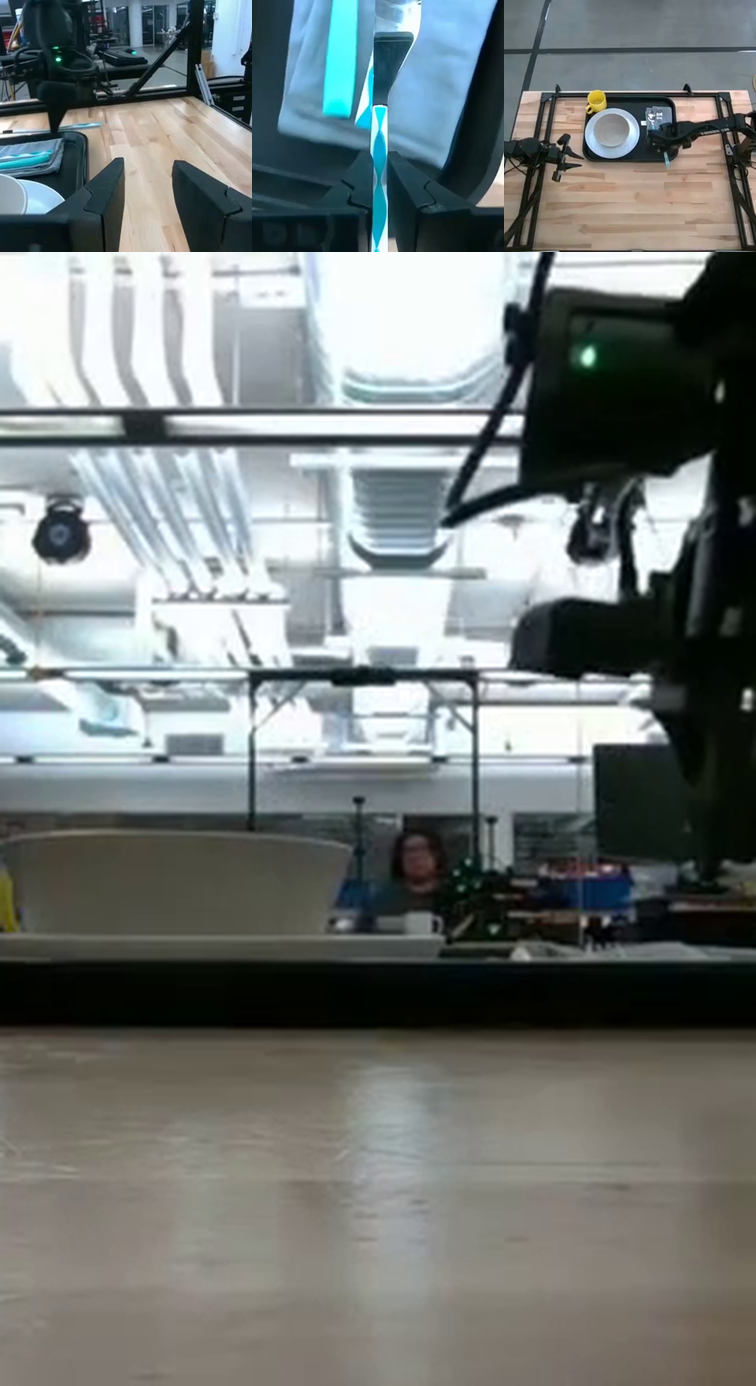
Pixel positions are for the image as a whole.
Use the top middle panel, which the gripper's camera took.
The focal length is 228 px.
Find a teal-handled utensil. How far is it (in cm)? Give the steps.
Pixel: (341, 56)
Endpoints: (325, 57), (356, 59)
Apparent span = sqrt((356 - 325)^2 + (59 - 57)^2) = 31 px
True span: about 2.0 cm
Distance from the camera = focal length * true span / apparent span = 228 * 2.0 / 31 = 14.7 cm
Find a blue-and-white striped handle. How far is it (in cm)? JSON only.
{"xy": [379, 140], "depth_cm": 10.2}
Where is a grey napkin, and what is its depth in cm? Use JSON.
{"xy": [433, 83], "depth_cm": 14.8}
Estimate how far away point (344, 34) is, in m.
0.144
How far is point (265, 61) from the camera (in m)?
0.161
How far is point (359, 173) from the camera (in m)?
0.080
